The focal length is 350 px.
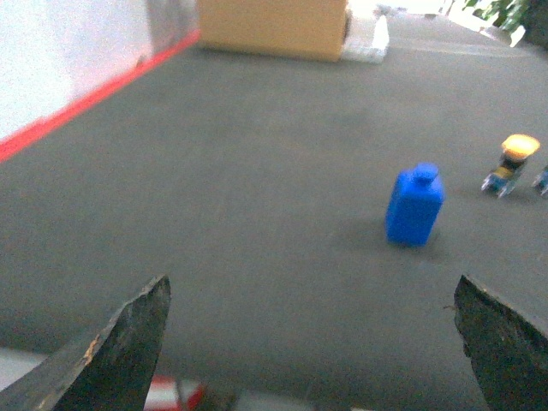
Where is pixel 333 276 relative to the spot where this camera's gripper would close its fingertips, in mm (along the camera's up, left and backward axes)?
(-44, -46, -270)

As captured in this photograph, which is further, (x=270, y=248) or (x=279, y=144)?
(x=279, y=144)

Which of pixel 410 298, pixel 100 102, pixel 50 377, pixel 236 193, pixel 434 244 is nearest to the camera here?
pixel 50 377

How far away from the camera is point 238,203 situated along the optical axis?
467mm

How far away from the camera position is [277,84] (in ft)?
2.911

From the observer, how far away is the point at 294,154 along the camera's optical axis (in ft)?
1.912

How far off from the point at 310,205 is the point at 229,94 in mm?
464

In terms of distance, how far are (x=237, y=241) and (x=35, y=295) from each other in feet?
0.684

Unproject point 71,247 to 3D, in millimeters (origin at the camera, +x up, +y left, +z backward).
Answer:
(-37, 240, -394)

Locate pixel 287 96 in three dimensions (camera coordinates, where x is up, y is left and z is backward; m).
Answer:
(0.279, -0.012, -0.816)

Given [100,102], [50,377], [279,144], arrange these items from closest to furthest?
[50,377] < [279,144] < [100,102]

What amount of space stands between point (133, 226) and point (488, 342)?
1.354 ft

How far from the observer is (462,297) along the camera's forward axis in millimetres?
96

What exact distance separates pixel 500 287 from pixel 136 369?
0.397 metres

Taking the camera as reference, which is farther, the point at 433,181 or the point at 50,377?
the point at 433,181

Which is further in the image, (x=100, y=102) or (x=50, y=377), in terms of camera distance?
(x=100, y=102)

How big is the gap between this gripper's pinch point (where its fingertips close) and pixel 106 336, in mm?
54

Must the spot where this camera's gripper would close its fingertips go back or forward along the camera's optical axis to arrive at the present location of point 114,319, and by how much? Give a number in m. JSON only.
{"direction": "back", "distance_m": 0.027}

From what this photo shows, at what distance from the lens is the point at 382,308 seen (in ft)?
1.120

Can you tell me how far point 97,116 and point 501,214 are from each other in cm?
72.7

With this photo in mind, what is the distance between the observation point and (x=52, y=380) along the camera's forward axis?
0.198ft

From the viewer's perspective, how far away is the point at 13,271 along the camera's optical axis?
0.364 metres

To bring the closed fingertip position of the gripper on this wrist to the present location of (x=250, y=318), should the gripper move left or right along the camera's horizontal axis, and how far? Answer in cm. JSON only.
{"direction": "left", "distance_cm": 3.9}

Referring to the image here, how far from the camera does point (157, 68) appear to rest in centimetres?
96.6

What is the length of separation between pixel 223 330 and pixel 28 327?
0.178 m

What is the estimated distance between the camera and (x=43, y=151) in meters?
0.570

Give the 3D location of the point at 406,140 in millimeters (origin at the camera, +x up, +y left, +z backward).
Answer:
(137, -230, -642)
